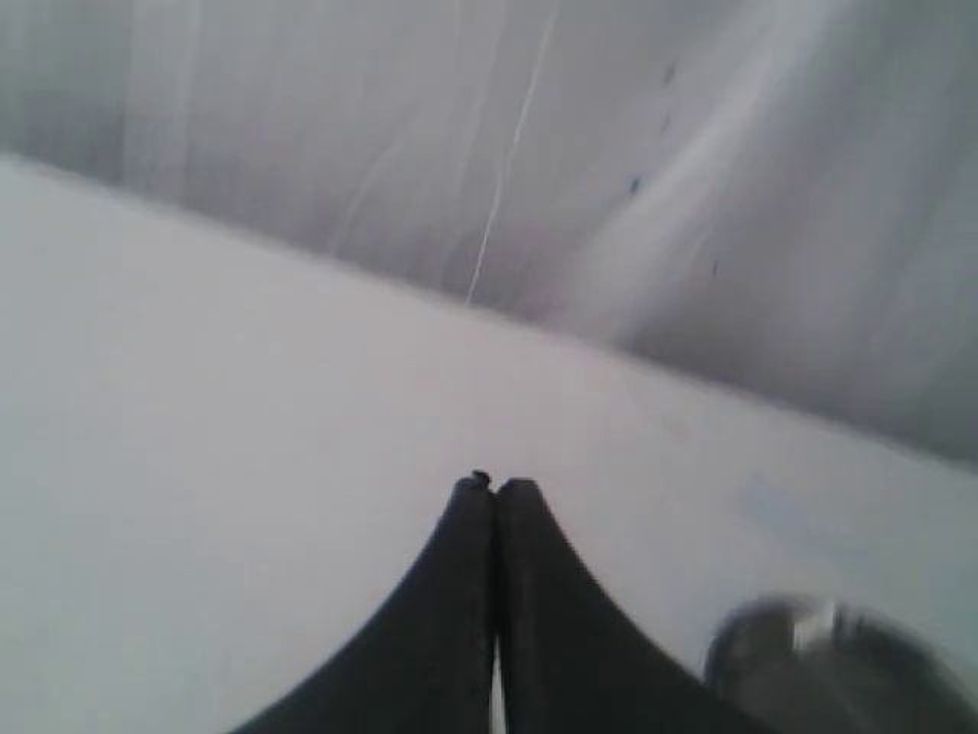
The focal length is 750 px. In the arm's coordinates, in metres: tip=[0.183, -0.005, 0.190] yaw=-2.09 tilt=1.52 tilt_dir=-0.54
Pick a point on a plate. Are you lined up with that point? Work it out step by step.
Plate: at (812, 650)
Going straight down, the gripper lands: below the image
Gap right in the image ~ 0.292 m
Gap up in the image ~ 0.257 m
Image right, in the arm's axes = (cos(yaw), sin(yaw)) = (cos(-2.09), sin(-2.09)) = (-0.496, -0.868)
Image up, in the arm's axes = (-sin(yaw), cos(yaw)) = (0.868, -0.496)
Move = gap right * image right + gap up * image up = 0.292 * (-0.496, -0.868) + 0.257 * (0.868, -0.496) = (0.078, -0.381) m
Target = tip + move = (0.183, -0.005) + (0.078, -0.381) = (0.261, -0.386) m
Distance to move = sqrt(0.078**2 + (-0.381)**2) = 0.389 m
Lined up (within 0.02 m)? 0.389 >= 0.02, so no
